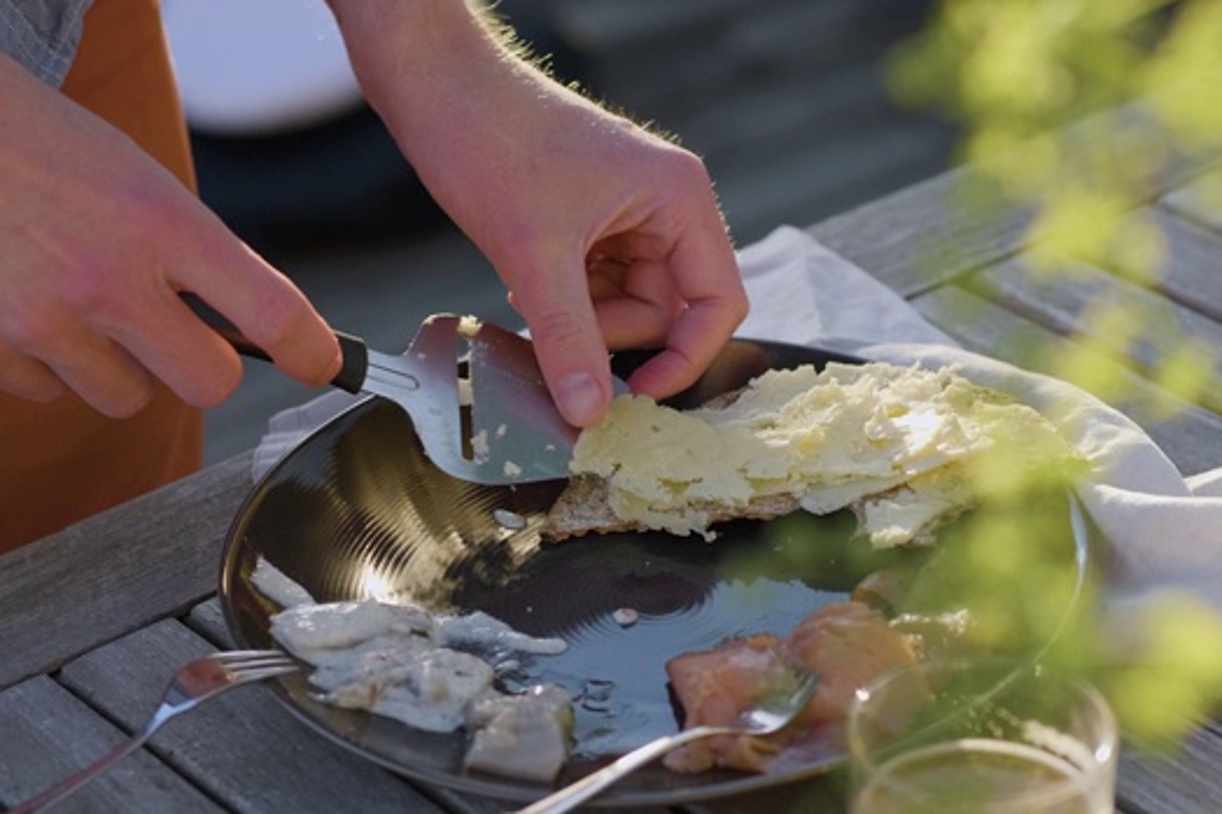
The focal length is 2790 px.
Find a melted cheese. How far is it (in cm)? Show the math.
Location: (805, 444)
Opposite edges: (572, 467), (1043, 425)
Size in the image = sqrt((1043 - 572)**2 + (467 - 425)**2) = 473 px
Actual size ~ 18.2 cm
Distance = focal length * actual size / size in the image = 2790 * 18.2 / 473 = 107.4 cm
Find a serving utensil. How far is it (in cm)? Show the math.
Location: (458, 395)
Opposite edges: (192, 302), (574, 441)
Size in the image = sqrt((574 - 192)**2 + (441 - 302)**2) = 407 px
Actual size ~ 15.9 cm
Distance = focal length * actual size / size in the image = 2790 * 15.9 / 407 = 109.0 cm
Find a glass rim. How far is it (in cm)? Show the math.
Location: (1001, 663)
Opposite edges: (854, 700), (1113, 710)
Size in the image = sqrt((1113 - 854)**2 + (710 - 700)**2) = 259 px
Actual size ~ 7.0 cm
Distance = focal length * actual size / size in the image = 2790 * 7.0 / 259 = 75.4 cm
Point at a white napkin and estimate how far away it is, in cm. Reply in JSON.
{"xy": [1122, 490], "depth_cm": 103.5}
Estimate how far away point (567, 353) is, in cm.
108.3
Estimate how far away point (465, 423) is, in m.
1.10
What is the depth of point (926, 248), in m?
1.29
